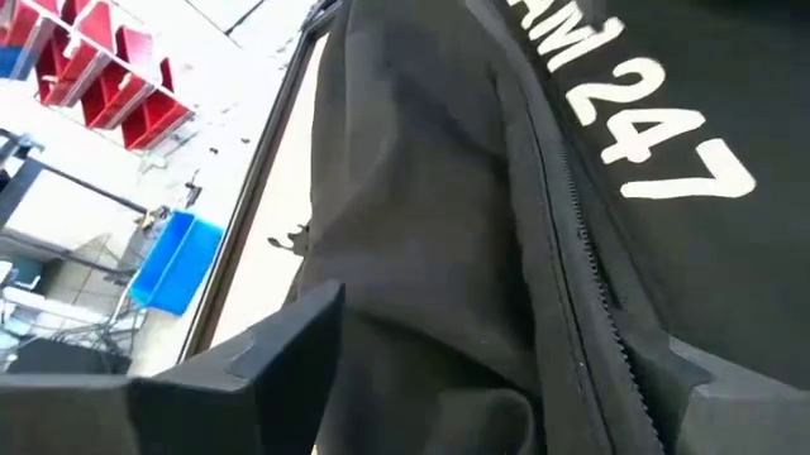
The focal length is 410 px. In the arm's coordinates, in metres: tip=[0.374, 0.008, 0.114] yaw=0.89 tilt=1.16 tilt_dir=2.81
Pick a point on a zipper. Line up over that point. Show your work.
Zipper: at (605, 398)
Where the gripper would land: (495, 335)
Offset right in the image ≈ 0.031 m
Offset up in the image ≈ -0.030 m
Image right, in the arm's axes = (cos(yaw), sin(yaw)) = (cos(0.89), sin(0.89)) = (0.629, 0.777)
Image up, in the arm's axes = (-sin(yaw), cos(yaw)) = (-0.777, 0.629)
Move = offset right × image right + offset up × image up = 0.031 × (0.629, 0.777) + (-0.030) × (-0.777, 0.629) = (0.043, 0.005) m
Goal = tip + move = (0.374, 0.008) + (0.043, 0.005) = (0.417, 0.013) m
Distance to move = √(0.043² + 0.005²) = 0.043 m
Lined up to begin with (within 0.02 m)? 0.043 ≥ 0.02, so no
